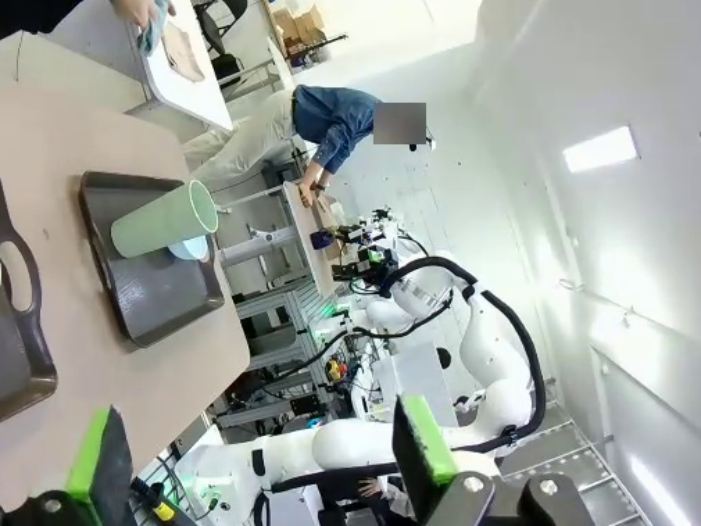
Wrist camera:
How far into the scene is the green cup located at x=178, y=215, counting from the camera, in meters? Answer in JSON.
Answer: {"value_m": 0.728}
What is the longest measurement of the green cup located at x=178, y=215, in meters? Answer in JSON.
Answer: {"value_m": 0.173}
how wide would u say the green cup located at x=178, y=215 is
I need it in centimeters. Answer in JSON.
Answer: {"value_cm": 7.2}
